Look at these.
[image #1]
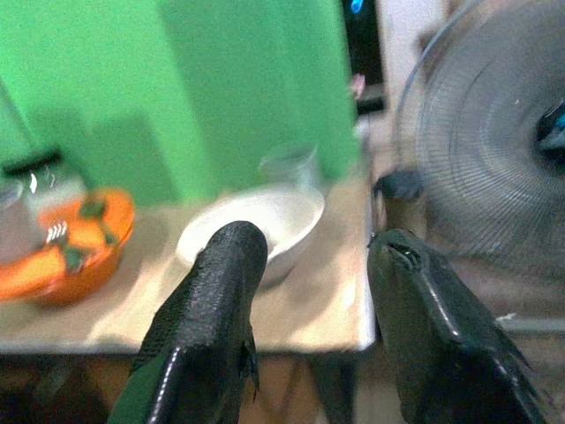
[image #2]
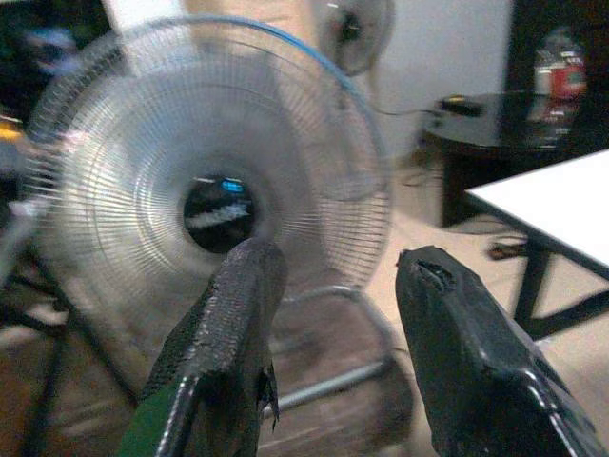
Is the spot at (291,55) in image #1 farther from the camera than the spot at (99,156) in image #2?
yes
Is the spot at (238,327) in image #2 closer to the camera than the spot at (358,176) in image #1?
yes
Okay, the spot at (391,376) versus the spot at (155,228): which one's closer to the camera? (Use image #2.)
the spot at (155,228)
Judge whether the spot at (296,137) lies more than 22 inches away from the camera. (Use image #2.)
no
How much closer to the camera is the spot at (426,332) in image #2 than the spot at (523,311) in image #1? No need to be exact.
19 inches
